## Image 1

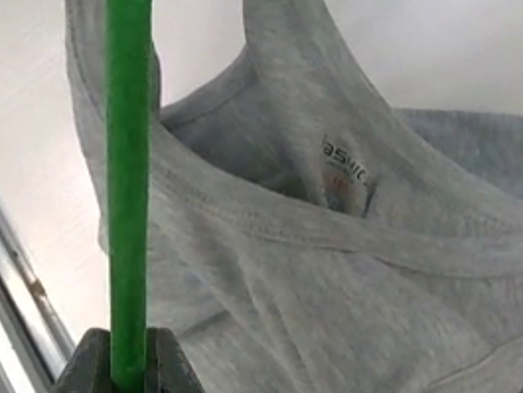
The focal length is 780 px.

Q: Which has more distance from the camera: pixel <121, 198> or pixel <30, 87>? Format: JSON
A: {"result": "pixel <30, 87>"}
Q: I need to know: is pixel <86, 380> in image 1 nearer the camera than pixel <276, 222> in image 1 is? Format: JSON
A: {"result": true}
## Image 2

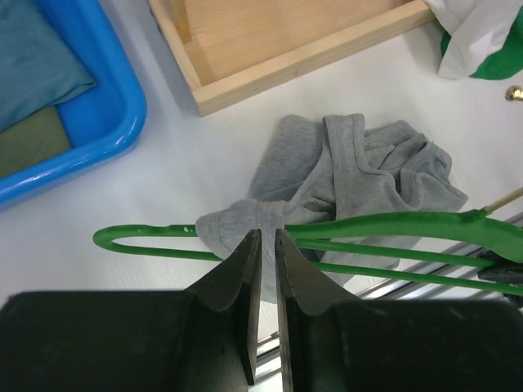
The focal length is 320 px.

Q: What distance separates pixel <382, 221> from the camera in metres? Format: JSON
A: {"result_m": 0.152}
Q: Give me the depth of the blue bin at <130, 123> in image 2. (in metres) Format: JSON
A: {"result_m": 0.267}
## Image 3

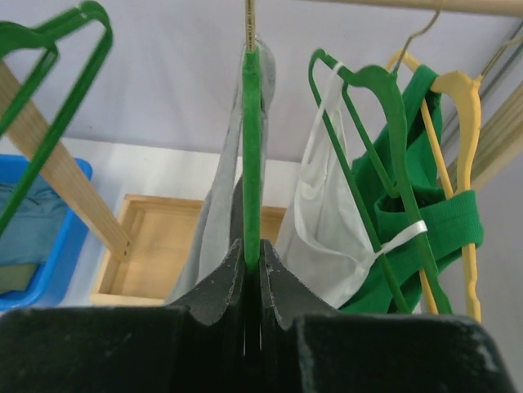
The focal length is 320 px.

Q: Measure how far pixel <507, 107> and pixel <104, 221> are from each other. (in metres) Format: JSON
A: {"result_m": 0.580}
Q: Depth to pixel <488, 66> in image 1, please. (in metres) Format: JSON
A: {"result_m": 0.359}
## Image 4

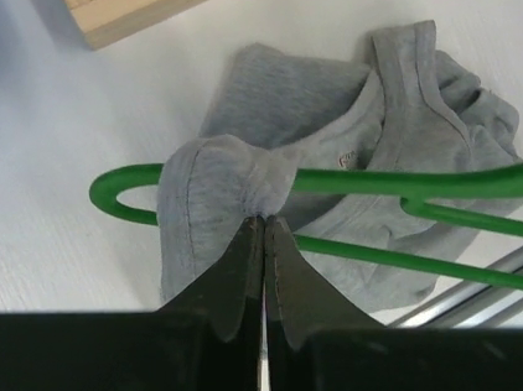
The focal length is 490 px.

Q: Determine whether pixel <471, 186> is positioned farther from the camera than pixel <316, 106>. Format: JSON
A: {"result": false}
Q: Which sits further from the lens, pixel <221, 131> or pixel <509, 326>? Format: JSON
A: {"result": "pixel <221, 131>"}
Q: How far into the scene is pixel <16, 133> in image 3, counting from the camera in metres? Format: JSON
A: {"result_m": 0.347}
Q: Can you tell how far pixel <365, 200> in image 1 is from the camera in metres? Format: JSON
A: {"result_m": 0.292}
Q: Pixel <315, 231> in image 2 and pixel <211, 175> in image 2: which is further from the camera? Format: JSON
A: {"result": "pixel <211, 175> in image 2"}
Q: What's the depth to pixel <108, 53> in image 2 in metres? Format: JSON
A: {"result_m": 0.269}
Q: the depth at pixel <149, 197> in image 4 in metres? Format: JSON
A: {"result_m": 0.343}
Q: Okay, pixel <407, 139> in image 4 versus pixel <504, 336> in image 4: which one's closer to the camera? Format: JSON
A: {"result": "pixel <504, 336> in image 4"}
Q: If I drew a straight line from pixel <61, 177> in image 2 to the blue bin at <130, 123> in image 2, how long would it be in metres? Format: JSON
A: {"result_m": 0.073}
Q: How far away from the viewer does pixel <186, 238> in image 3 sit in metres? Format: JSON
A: {"result_m": 0.711}
